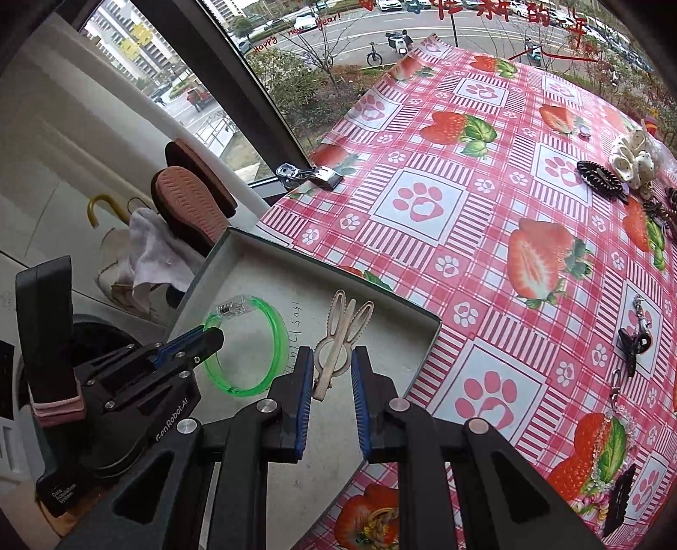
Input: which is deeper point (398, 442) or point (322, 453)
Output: Point (322, 453).
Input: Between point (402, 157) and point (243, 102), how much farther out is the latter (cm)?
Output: About 25.1 cm.
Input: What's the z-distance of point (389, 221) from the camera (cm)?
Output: About 23.0 cm.
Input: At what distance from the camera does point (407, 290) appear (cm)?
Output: About 20.1 cm.
